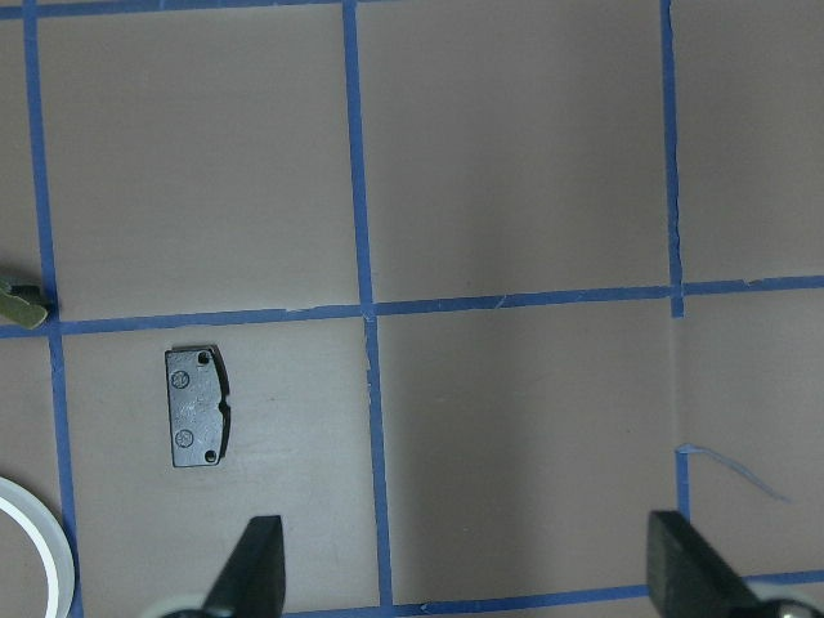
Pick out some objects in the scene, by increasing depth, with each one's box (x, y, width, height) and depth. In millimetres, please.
1. green object: [0, 278, 50, 52]; 428 mm
2. white ring: [0, 478, 75, 140]; 444 mm

